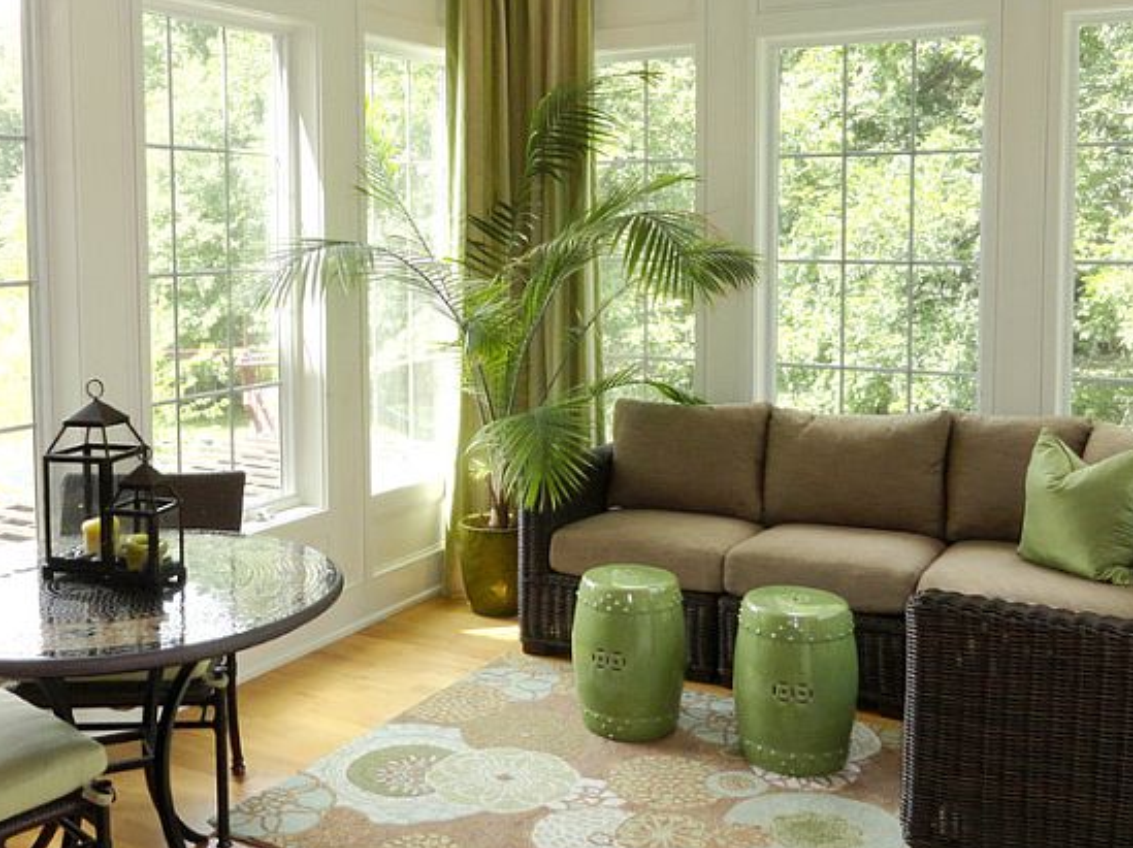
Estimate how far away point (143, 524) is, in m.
2.768
